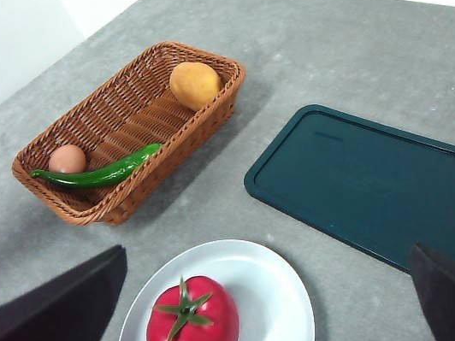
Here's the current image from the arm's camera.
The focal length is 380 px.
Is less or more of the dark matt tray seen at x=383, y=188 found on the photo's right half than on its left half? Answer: more
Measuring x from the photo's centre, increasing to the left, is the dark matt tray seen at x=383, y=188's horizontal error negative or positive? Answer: negative
